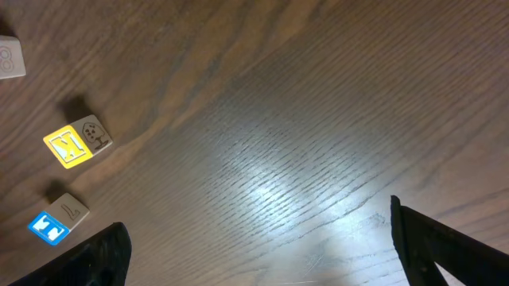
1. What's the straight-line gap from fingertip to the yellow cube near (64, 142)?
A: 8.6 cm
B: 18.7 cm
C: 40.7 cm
B
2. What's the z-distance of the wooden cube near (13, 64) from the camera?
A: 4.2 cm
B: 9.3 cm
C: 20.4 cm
C
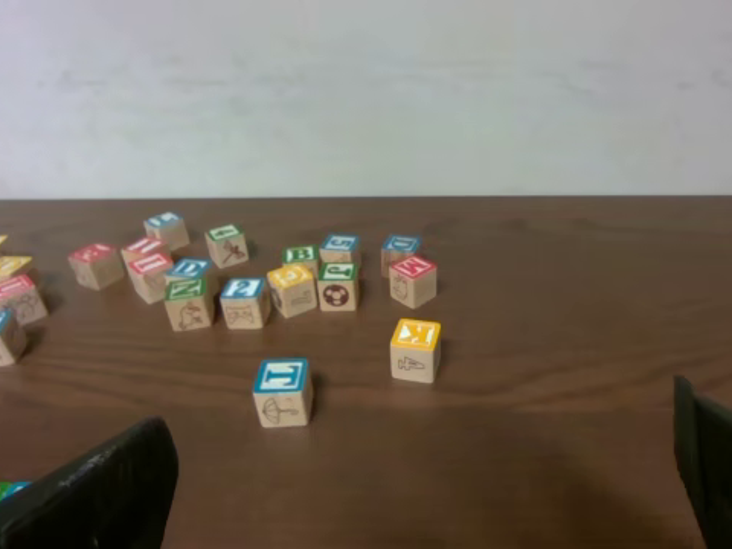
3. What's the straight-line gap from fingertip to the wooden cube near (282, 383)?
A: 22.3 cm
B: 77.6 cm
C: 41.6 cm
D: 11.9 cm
A
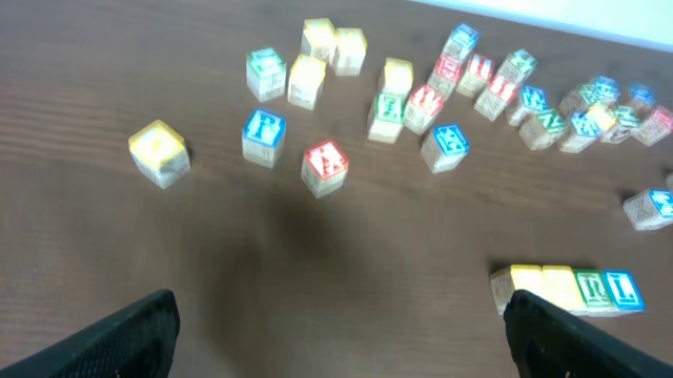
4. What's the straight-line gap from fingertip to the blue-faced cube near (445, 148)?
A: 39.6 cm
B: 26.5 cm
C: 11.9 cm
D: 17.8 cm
B
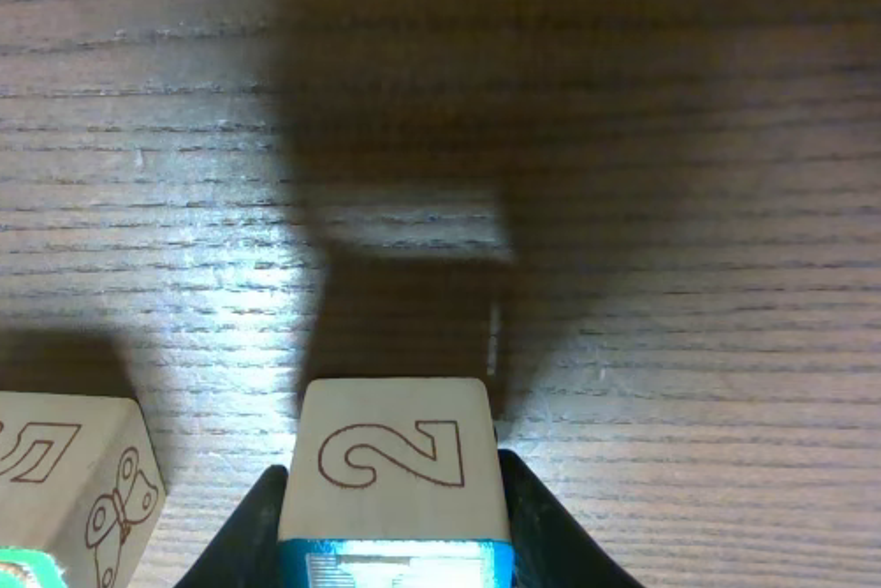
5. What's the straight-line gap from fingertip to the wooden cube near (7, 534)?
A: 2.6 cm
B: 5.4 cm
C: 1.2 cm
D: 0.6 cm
B
